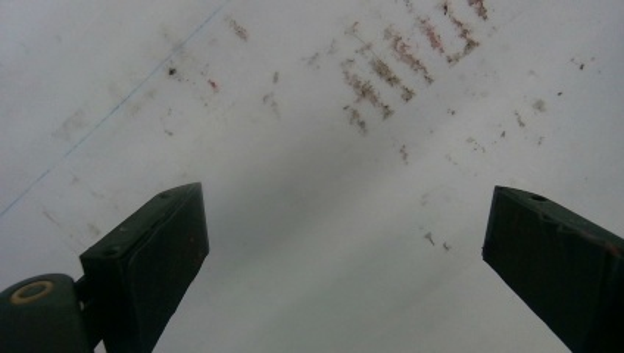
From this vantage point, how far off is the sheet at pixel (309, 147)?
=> Approx. 14.3 cm.
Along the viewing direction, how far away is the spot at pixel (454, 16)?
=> Approx. 13.2 cm.
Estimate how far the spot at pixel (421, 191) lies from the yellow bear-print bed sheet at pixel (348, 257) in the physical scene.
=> I can't answer that: there isn't a yellow bear-print bed sheet in the photo.
